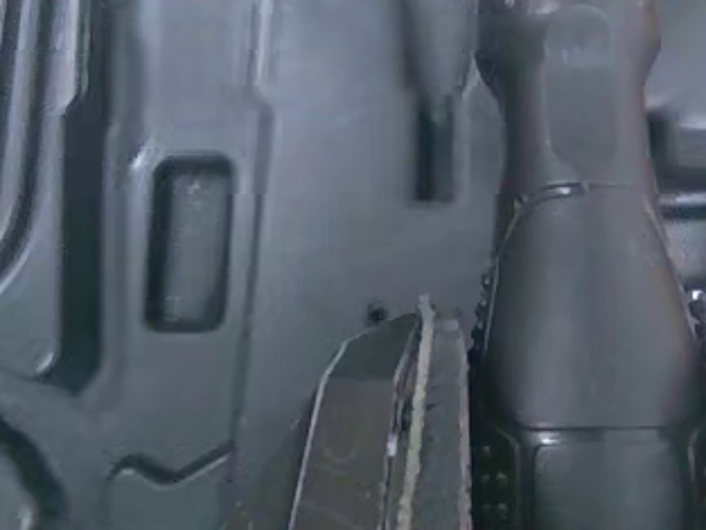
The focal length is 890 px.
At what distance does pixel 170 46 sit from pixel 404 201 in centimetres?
4.9

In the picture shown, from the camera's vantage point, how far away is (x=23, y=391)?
14.2 cm

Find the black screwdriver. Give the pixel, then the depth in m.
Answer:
(567, 143), 0.084 m

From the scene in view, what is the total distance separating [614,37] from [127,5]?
0.096 metres

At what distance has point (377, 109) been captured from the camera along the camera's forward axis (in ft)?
0.460

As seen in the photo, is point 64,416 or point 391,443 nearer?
point 391,443

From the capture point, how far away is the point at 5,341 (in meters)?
0.140

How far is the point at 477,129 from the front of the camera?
136 millimetres

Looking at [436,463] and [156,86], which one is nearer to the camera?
[436,463]

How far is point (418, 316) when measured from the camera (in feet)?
0.275

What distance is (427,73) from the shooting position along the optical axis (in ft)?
0.463

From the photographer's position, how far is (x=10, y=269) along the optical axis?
0.140 meters

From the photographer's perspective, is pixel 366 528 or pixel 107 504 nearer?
pixel 366 528

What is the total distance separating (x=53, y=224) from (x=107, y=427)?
3.2 centimetres

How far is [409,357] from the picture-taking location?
0.254ft

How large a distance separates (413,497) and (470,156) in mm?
80

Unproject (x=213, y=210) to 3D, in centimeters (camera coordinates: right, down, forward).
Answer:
(-2.2, -0.9, 14.8)

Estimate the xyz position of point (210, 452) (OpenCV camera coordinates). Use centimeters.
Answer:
(-2.1, 2.8, 13.9)
